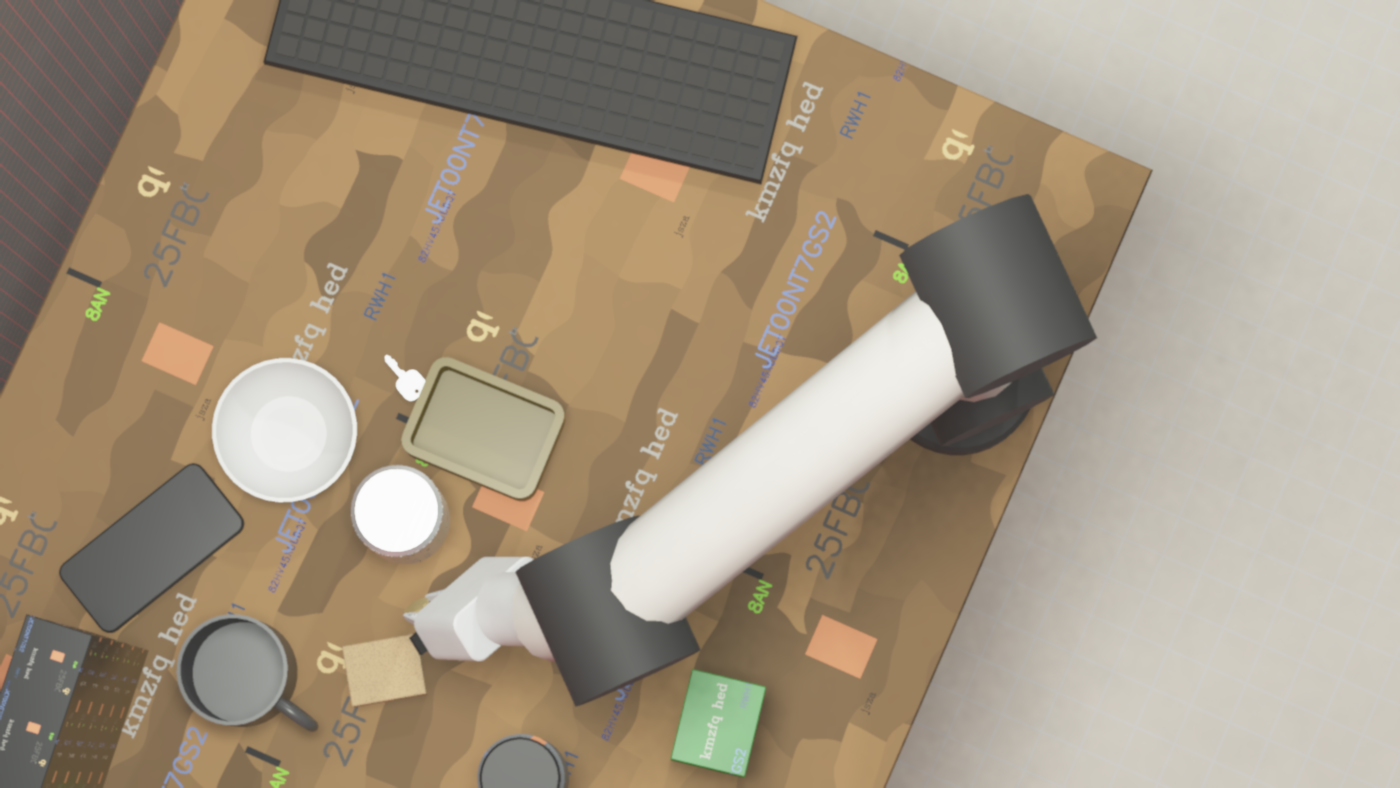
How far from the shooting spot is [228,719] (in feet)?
9.954

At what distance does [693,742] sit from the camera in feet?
9.560

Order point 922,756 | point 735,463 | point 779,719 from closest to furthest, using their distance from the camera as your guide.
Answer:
point 735,463 < point 779,719 < point 922,756

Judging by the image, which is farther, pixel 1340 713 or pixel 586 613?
pixel 1340 713

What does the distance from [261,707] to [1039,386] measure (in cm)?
70.1

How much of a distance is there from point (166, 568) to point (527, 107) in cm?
49.1

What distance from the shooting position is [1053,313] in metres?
2.476

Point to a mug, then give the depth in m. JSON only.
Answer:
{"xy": [240, 673], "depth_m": 3.038}

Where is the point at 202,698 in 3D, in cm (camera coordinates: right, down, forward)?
(-41.4, 25.3, 303.6)

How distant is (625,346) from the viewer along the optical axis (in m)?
3.075

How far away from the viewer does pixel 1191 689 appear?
12.597 ft

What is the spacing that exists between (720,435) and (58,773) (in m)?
0.632

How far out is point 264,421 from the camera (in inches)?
120.52

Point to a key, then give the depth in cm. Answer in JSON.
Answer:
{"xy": [407, 380], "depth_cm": 306.7}

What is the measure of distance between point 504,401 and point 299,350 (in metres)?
0.178

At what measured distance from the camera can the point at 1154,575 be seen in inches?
151.66

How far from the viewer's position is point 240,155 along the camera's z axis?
3090 millimetres

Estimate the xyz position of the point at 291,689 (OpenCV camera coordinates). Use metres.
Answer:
(-0.338, 0.244, 3.016)

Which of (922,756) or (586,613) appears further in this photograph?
(922,756)
